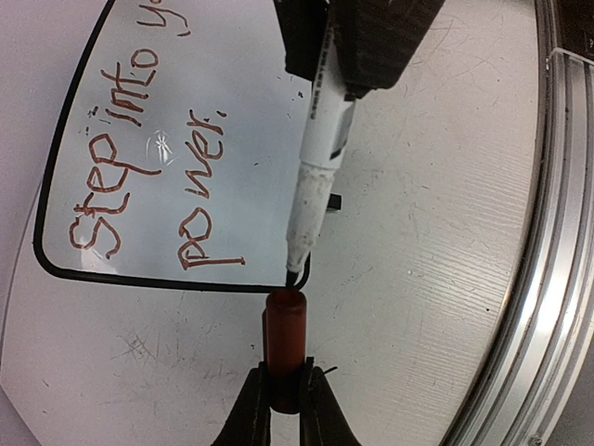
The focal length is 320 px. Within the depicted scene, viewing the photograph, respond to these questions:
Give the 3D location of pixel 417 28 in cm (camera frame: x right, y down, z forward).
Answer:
(2.7, -3.9, 5.4)

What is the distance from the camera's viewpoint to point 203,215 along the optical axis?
0.214 meters

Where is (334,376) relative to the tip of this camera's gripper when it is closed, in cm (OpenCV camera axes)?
(4.1, 9.3, 17.0)

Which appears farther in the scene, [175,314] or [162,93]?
[175,314]

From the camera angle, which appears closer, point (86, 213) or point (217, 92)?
point (86, 213)

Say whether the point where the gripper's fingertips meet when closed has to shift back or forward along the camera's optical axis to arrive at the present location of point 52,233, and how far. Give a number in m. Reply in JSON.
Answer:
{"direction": "forward", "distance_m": 0.053}

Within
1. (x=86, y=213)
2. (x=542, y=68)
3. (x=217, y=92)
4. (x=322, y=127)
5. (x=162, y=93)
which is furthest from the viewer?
(x=542, y=68)

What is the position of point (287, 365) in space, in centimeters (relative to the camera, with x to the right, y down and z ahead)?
(-0.1, 4.1, 8.1)

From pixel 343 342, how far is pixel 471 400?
0.443 ft

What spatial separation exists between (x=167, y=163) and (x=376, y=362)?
9.34 inches

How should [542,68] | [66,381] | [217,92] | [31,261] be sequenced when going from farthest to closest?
1. [31,261]
2. [66,381]
3. [542,68]
4. [217,92]

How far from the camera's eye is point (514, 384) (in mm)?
204

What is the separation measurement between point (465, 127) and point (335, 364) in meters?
0.263

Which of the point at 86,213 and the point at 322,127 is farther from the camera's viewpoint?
the point at 86,213

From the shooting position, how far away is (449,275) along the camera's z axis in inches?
10.03

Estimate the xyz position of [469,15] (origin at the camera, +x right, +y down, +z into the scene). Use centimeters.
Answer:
(22.8, -25.7, 30.1)

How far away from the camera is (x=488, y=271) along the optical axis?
24.4 cm

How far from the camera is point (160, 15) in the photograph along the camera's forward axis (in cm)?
20.1

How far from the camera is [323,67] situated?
0.061m

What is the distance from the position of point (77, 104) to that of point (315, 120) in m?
0.177

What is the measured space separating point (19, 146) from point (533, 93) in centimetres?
78.8

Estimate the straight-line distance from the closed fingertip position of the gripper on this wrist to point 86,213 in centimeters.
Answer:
14.9

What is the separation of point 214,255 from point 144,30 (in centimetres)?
17.8

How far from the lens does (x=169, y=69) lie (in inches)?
8.08

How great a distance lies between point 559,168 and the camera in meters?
0.229

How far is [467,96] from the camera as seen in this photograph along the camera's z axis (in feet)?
0.929

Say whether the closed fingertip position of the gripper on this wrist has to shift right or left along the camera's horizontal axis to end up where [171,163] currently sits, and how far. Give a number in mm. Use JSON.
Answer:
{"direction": "left", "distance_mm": 80}
